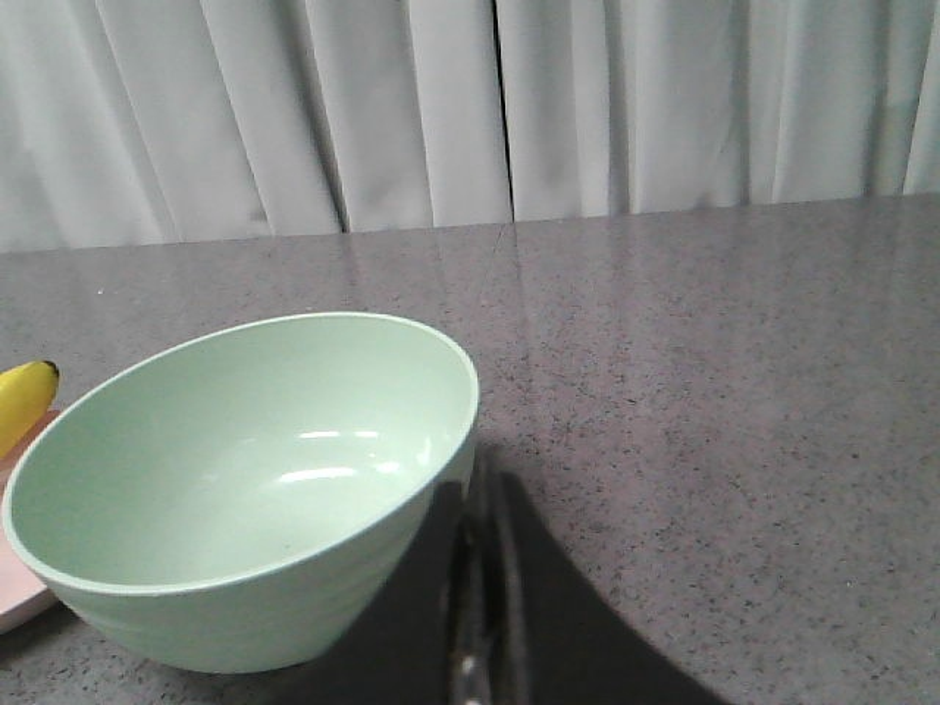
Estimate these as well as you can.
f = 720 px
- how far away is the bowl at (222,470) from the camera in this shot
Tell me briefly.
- Depth: 0.393 meters.
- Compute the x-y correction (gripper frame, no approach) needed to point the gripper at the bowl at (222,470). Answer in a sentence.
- The gripper should go 0.136 meters to the left and 0.135 meters down.
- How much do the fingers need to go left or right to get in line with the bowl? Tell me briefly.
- 0.136 meters to the left, roughly.
